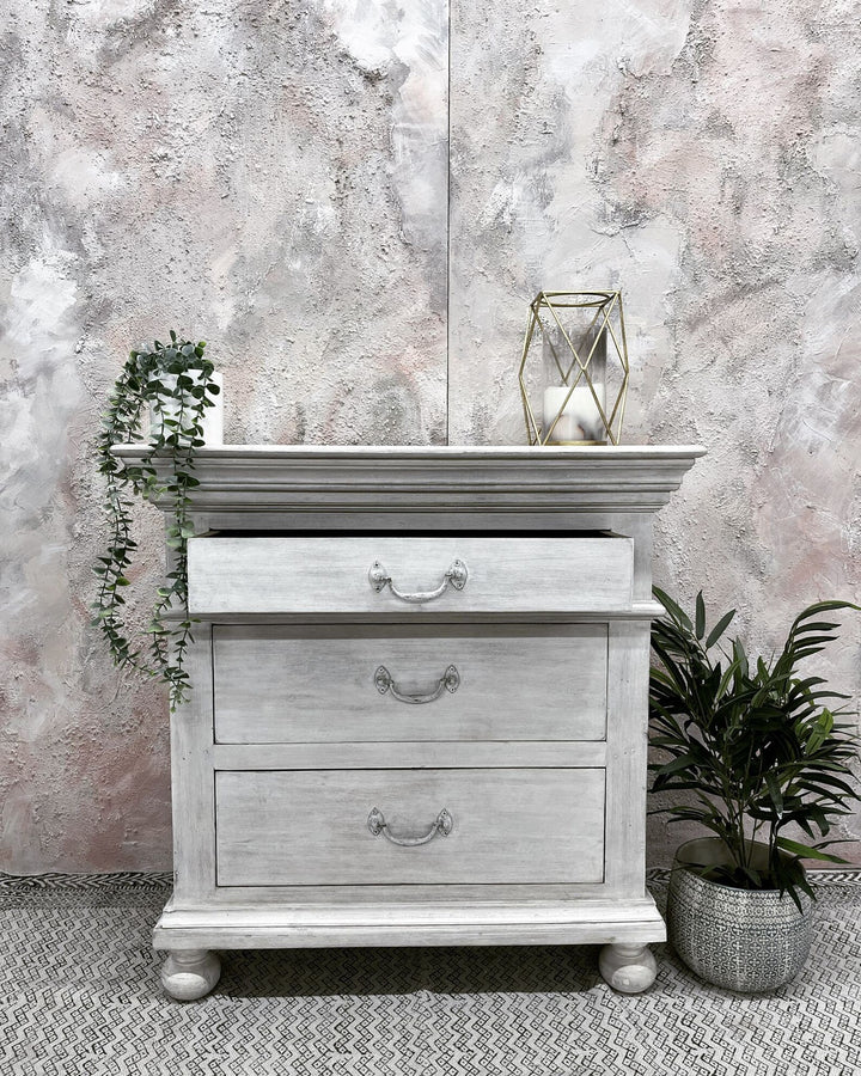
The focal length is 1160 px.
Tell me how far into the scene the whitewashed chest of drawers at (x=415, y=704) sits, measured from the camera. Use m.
1.866 metres.
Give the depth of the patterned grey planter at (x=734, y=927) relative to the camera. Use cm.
192.2 centimetres.
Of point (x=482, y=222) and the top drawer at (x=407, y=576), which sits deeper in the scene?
Point (x=482, y=222).
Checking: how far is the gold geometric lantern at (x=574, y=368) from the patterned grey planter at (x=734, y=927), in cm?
105.6 centimetres.
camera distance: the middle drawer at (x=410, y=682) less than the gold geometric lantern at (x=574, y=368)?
Yes.
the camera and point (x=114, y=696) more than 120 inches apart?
No.
